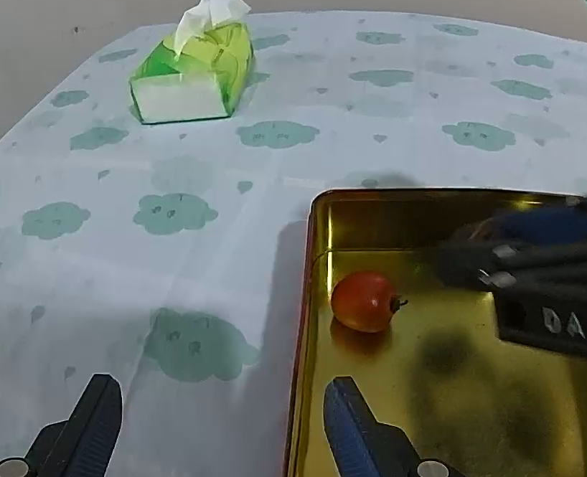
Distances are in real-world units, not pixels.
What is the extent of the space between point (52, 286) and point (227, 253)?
12.5 cm

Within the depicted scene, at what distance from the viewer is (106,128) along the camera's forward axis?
418 millimetres

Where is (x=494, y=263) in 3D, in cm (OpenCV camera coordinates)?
(7.6, 0.8, 15.3)

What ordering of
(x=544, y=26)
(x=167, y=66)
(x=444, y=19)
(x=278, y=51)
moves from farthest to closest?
1. (x=544, y=26)
2. (x=444, y=19)
3. (x=278, y=51)
4. (x=167, y=66)

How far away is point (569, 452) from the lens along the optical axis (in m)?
0.167

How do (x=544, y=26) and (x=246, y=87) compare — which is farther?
(x=544, y=26)

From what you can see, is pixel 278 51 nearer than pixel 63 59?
Yes

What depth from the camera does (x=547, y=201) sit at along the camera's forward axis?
22.2 centimetres

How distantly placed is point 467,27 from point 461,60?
0.137 metres

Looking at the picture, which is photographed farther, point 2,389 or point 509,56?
point 509,56

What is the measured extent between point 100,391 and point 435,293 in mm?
193

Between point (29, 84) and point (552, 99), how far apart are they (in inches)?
49.01

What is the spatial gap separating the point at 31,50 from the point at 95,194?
3.131 feet

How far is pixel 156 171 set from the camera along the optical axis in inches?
13.79

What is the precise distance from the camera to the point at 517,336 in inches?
4.29

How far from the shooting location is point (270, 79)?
454mm

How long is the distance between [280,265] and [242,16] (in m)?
0.313

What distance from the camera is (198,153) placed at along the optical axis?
36.3 cm

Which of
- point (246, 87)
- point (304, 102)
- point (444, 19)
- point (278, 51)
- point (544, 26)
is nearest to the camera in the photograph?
point (304, 102)

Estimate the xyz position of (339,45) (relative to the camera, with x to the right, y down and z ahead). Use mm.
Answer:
(63, -238, 510)

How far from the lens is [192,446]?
18.9 cm

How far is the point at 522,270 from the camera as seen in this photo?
0.452 ft

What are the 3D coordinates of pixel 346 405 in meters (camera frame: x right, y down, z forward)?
(0.014, 0.041, 0.104)
